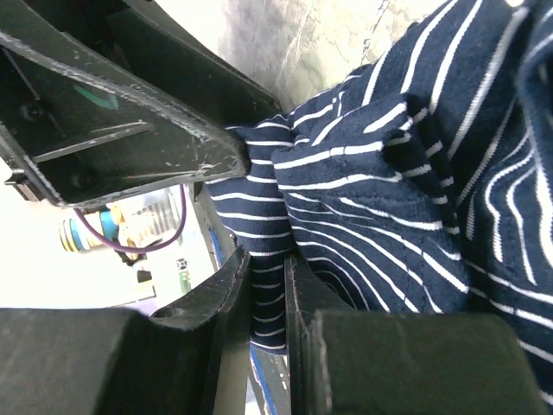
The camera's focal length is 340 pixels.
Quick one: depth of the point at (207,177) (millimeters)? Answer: Close to 121 millimeters.
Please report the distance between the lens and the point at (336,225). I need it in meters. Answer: It's 0.096 meters away.
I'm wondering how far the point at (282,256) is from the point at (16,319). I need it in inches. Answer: It comes to 3.7 inches.
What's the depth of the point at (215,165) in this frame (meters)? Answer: Somewhere near 0.117 meters.
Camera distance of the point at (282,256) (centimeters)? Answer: Approximately 12.3 centimeters.
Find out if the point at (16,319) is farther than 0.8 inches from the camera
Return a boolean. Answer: true
